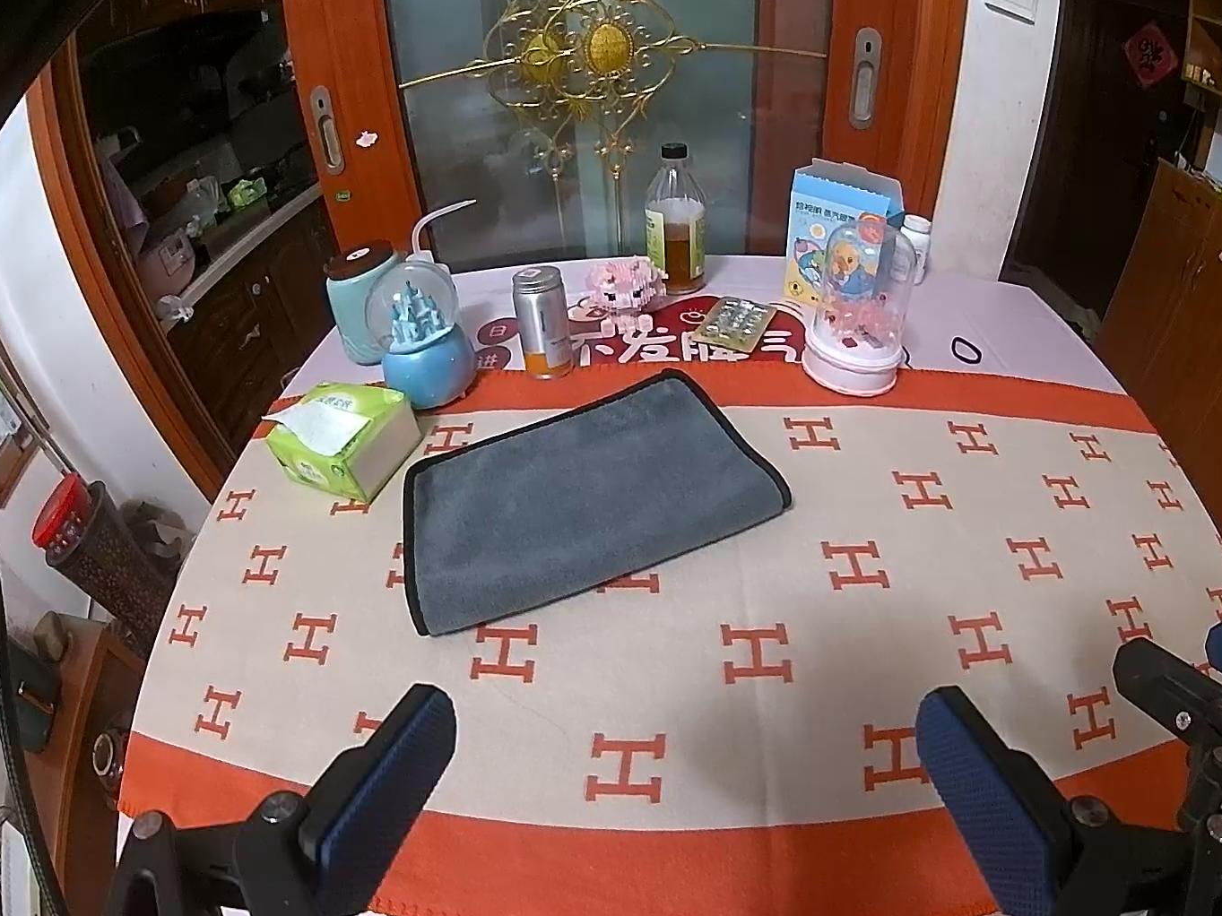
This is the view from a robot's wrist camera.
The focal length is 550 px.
Estimate the actual length of the grey towel. Answer in a sentence.
Answer: The true length of the grey towel, not its pixel size, is 11.5 in.
Which sits further from the lens, the bottle seen at (675, 204) or the green tissue box? Answer in a sentence.
Answer: In terms of distance to the camera, between the green tissue box and the bottle seen at (675, 204) the larger belongs to the bottle.
Please report the distance between the lens and the blue carton. Answer in a sentence.
Answer: By my estimate, the blue carton is 20.8 in from the camera.
